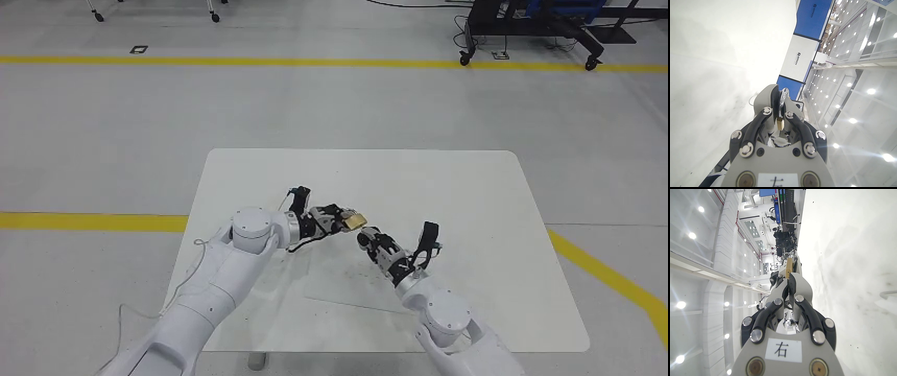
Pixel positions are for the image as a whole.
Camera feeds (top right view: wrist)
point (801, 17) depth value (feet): 8.0
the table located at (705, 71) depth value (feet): 0.4
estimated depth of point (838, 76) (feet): 27.8
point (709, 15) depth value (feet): 0.3
